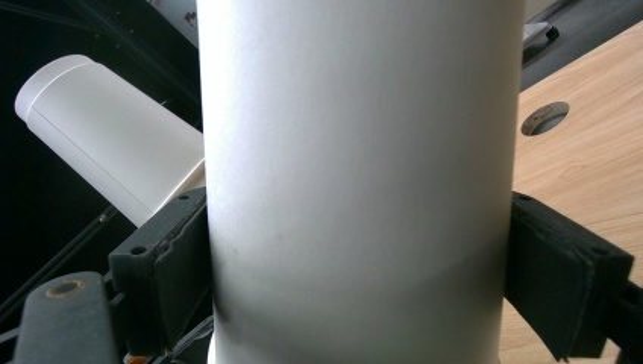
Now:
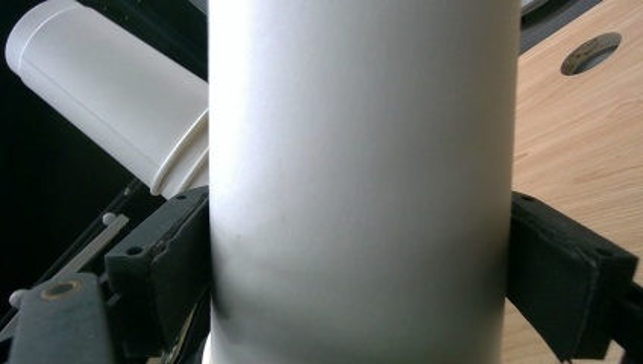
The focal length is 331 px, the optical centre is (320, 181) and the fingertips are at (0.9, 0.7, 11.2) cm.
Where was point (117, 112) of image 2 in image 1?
[117, 161]
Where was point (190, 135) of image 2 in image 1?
[185, 183]
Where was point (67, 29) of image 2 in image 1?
[77, 83]
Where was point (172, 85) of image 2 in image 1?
[170, 136]
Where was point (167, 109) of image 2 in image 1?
[164, 159]
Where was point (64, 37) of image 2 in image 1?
[73, 90]
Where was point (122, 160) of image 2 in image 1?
[117, 204]
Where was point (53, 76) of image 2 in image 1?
[59, 125]
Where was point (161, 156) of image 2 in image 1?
[156, 204]
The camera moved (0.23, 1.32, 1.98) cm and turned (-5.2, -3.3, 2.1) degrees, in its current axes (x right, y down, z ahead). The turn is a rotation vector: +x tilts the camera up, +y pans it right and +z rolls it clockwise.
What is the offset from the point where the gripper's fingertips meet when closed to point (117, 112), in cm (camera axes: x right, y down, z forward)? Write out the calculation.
In image 1: (117, 161)
Lens distortion: small
With the camera's turn undone = (117, 161) rotated by (5.2, 3.3, -2.1) degrees = (140, 139)
Disparity in y = 139 - 112 = 27 px
Pixels from centre = 139 - 181 = -42 px
Depth = (focal length * move down - pixels from centre * move ahead) / disparity = (331 * 1.32 - (-42) * 1.98) / 27 = (436.92 - (-83.16)) / 27 = 520.08 / 27 = 19.3 cm
Right of the camera: about -12.0 cm
Down from the camera: about -4.1 cm
Offset = (right, down, depth) - fingertips = (-12.0, -4.1, 19.3) - (0.9, 0.7, 11.2) = (-12.9, -4.8, 8.1) cm
Would the fingertips close on that exact spot? no
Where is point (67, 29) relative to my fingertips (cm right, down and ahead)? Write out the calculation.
In image 1: (77, 83)
Lens distortion: small
With the camera's turn undone = (77, 83) rotated by (5.2, 3.3, -2.1) degrees = (95, 63)
Disparity in y = 63 - 29 = 34 px
Pixels from centre = 63 - 181 = -118 px
Depth = (focal length * move down - pixels from centre * move ahead) / disparity = (331 * 1.32 - (-118) * 1.98) / 34 = (436.92 - (-233.64)) / 34 = 670.56 / 34 = 19.7 cm
Right of the camera: about -15.3 cm
Down from the camera: about -9.2 cm
Offset = (right, down, depth) - fingertips = (-15.3, -9.2, 19.7) - (0.9, 0.7, 11.2) = (-16.2, -9.9, 8.5) cm
Would the fingertips close on that exact spot? no
